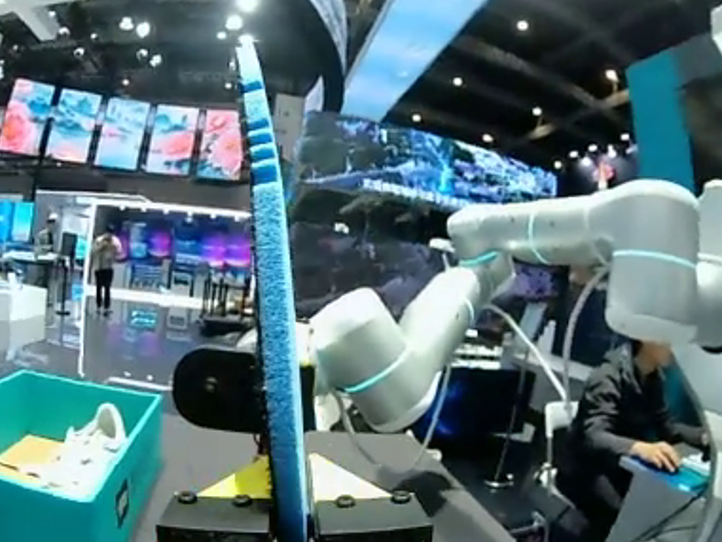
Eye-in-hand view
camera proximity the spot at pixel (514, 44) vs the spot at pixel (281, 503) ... The spot at pixel (281, 503)
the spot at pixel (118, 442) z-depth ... 0.5 meters
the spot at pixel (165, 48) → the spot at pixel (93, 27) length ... 1.2 meters
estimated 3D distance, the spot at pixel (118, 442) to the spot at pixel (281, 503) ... 0.5 meters
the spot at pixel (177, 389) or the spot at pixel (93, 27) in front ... The spot at pixel (177, 389)
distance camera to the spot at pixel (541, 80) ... 4.9 meters
